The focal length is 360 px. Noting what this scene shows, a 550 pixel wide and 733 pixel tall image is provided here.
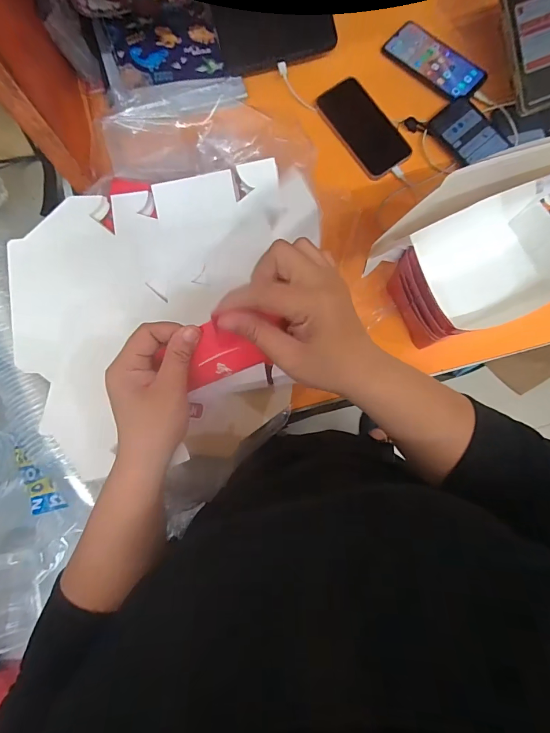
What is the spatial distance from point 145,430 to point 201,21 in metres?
0.648

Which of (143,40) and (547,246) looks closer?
(547,246)

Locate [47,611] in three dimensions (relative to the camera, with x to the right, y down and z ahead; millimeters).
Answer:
(-194, 209, 310)

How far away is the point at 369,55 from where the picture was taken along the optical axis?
0.585 m

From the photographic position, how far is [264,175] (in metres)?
0.474

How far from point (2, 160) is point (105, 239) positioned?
0.224 meters

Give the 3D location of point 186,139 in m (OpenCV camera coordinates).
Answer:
(-0.114, -0.293, 0.469)

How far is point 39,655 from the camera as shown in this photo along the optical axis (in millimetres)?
301

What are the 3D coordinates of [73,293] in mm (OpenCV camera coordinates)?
(-251, -92, 455)

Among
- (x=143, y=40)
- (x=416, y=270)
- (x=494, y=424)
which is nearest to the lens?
(x=494, y=424)

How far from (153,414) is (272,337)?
0.365 ft

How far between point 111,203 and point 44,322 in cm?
18.7

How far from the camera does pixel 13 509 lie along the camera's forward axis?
54.2 cm

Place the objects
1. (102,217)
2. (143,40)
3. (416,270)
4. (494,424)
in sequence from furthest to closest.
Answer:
(143,40)
(102,217)
(416,270)
(494,424)

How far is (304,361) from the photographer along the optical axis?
25.8cm

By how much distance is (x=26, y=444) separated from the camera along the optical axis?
1.448 ft

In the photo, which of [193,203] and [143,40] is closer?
[193,203]

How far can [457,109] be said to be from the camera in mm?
563

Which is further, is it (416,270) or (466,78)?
(466,78)

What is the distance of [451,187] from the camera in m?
0.355

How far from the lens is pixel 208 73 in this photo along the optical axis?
1.841 ft

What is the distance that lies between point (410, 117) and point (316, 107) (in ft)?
0.484

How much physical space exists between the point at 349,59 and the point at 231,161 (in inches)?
11.52
